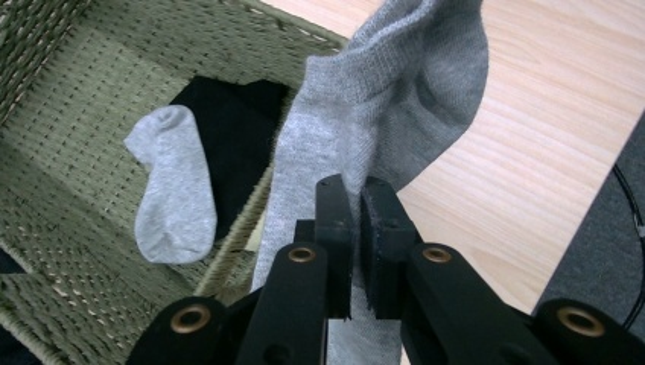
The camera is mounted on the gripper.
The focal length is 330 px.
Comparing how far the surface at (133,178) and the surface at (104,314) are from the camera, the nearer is the surface at (104,314).
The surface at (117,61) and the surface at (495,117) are 402 millimeters apart.
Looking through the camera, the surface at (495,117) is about 286 millimeters away.
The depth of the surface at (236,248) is 194 millimeters.
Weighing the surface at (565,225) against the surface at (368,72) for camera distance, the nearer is the surface at (368,72).
